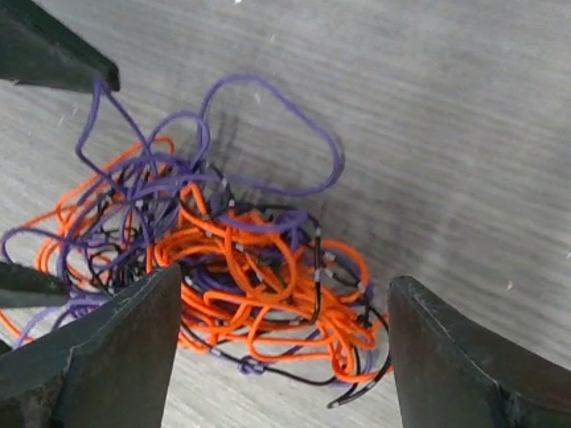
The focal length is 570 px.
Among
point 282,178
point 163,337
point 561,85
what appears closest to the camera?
point 163,337

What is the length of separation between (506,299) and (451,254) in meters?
0.021

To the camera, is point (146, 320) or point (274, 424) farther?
point (274, 424)

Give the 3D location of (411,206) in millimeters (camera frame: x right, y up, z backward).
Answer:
(40, 2, -183)

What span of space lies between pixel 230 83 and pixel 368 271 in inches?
3.32

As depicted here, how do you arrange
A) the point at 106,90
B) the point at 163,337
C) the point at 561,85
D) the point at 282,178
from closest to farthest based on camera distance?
the point at 163,337, the point at 561,85, the point at 106,90, the point at 282,178

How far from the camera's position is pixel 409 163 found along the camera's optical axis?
0.596 ft

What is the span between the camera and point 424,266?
18.3cm

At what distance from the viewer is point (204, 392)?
23.0cm

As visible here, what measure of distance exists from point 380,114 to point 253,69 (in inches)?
1.98

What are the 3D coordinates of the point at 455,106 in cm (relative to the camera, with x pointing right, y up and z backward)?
(5.2, 3.3, -17.3)

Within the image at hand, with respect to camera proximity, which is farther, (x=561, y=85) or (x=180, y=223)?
(x=180, y=223)

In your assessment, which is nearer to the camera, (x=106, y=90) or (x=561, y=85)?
(x=561, y=85)

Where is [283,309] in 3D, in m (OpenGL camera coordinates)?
(-0.001, -0.029, -0.175)

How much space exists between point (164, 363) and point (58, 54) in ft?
0.308

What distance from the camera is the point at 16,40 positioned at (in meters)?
0.160

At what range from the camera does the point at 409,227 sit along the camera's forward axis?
18.4 cm

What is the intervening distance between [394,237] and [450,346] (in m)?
0.095

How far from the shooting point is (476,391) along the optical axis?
0.254ft

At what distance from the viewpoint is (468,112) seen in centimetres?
17.2

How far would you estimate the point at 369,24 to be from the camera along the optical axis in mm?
183

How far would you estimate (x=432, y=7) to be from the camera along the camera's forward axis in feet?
0.569

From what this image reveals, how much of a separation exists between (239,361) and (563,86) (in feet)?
0.465
